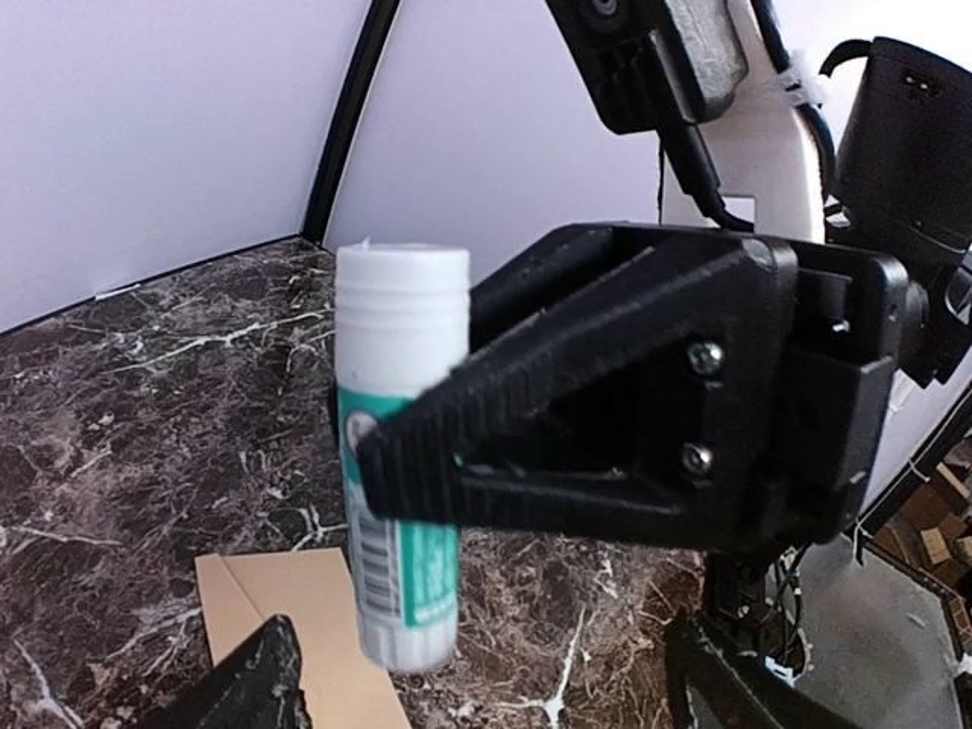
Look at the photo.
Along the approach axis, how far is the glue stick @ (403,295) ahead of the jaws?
Approximately 17 millimetres.
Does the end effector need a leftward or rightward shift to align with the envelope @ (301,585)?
Left, judging by the image.
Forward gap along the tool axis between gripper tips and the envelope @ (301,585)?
Estimated 175 millimetres.
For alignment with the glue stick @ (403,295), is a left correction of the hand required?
Yes.
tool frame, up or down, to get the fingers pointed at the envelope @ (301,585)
Shift down.
